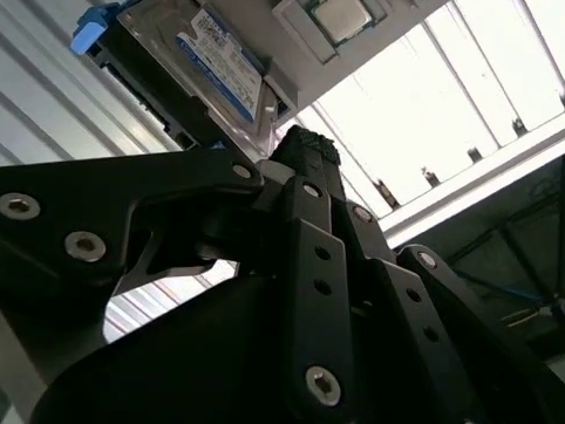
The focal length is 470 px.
1. does the point at (290, 289) exceed 1.3 inches in distance from the camera
Return a boolean.
true
2. Estimate how far from the lens the point at (168, 366) is. Answer in inches. Just the number.
2.6
3. Camera distance of the point at (79, 103), in inches? Just the number.
14.6
4. Hey, which is nearer the camera, the point at (433, 248) or the disk near (203, 49)?
disk near (203, 49)
5. Judging from the image, how far is the disk near (203, 49) from the point at (433, 248), in inches? Just the number.
52.5
6. Camera-to-point at (142, 1) range, in inches? Just the number.
8.4
